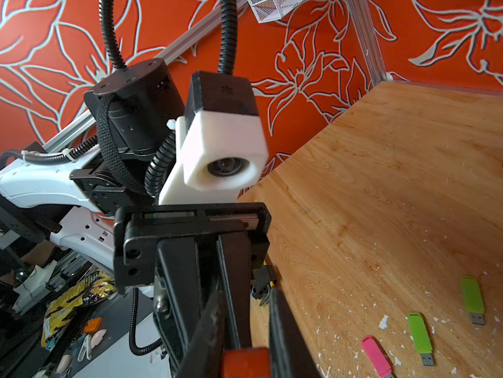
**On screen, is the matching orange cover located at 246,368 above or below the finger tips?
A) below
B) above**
A

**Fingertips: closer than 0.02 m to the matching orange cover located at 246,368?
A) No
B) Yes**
A

